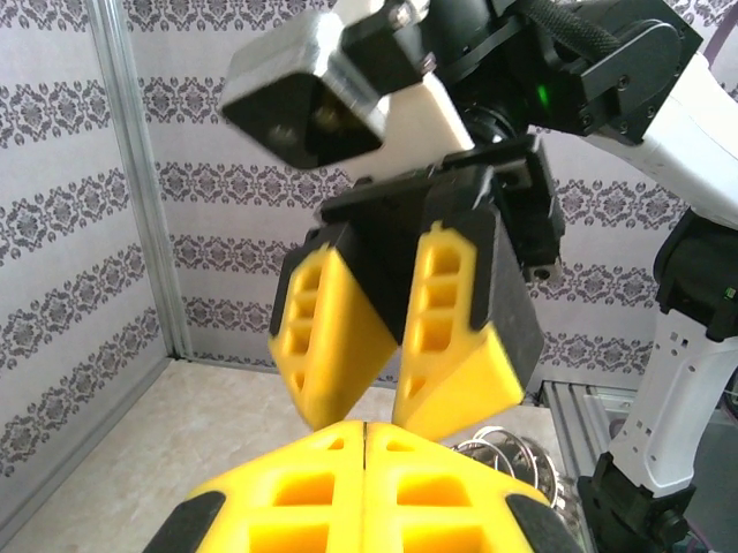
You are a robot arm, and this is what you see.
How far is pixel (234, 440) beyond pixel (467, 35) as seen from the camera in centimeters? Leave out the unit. 51.9
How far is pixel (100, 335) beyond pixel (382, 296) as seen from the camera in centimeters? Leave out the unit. 56.1
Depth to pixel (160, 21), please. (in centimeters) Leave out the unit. 67.5
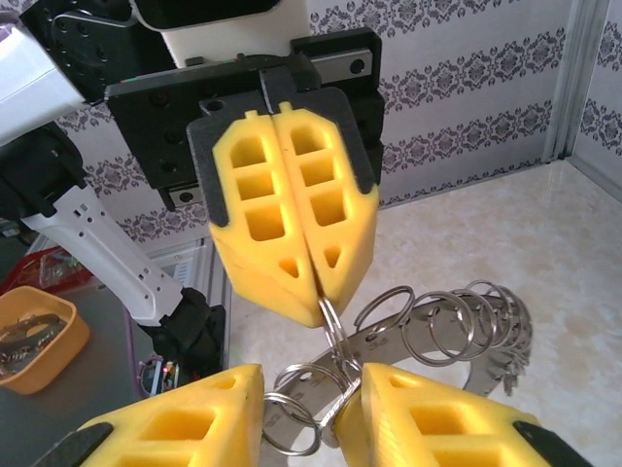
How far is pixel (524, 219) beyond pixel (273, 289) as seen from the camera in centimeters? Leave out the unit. 57.1
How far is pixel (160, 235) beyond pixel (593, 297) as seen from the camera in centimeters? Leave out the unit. 30.7
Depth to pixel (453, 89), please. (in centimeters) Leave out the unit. 72.0
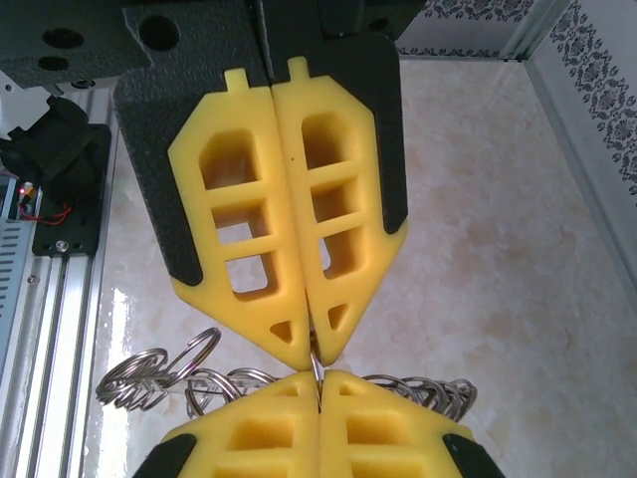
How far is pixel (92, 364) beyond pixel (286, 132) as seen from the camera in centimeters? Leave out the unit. 35.9
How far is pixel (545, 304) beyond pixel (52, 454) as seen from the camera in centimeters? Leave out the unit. 14.0
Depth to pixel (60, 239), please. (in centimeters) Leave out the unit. 47.5
